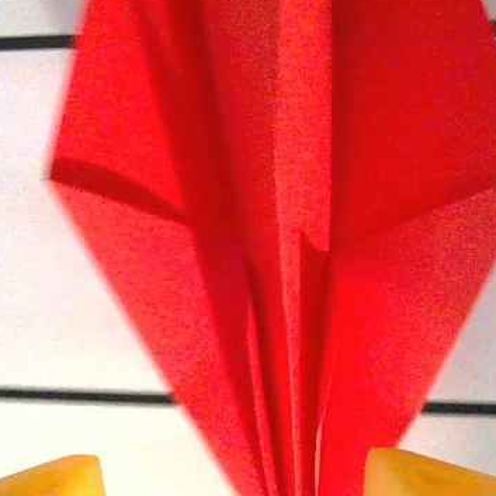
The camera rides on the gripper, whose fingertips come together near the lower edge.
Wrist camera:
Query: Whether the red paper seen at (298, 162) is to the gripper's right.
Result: yes
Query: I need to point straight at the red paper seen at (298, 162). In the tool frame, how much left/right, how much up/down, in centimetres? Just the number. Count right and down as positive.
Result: (1.7, -3.7)
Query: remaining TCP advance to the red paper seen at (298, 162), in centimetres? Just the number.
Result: 6.6
